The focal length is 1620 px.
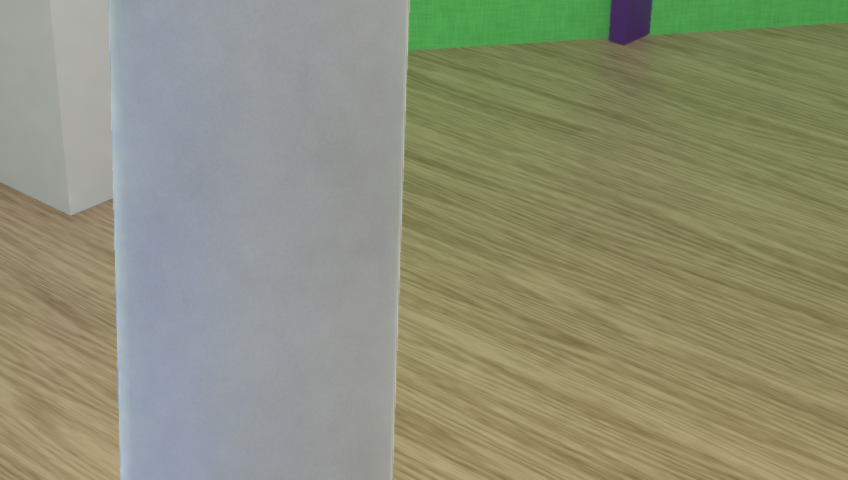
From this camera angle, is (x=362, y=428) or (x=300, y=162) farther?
(x=362, y=428)

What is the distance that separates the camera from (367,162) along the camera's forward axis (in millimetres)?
421

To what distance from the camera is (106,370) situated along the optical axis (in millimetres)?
2475

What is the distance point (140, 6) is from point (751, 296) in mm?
2389

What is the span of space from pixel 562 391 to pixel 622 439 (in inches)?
5.80

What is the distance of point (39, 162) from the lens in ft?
9.653

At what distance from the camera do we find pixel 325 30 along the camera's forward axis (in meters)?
0.401

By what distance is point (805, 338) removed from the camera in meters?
2.589

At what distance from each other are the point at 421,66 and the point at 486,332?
117.3 centimetres

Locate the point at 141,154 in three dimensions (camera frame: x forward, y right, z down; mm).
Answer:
(419, -73, -22)

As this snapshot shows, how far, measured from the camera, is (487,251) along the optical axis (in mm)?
2840

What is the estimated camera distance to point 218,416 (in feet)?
1.413

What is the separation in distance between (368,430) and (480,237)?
244.1 cm

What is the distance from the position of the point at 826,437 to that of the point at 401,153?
2010 millimetres

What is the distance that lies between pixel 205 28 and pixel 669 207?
8.721 ft

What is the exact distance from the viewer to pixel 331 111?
409 mm

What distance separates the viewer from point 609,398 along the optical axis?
242.4cm

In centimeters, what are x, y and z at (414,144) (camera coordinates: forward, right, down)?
(324.7, -1.9, -19.1)

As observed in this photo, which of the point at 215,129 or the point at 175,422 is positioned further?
the point at 175,422

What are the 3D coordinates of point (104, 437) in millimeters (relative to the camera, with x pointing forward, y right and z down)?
(2315, -456, 282)
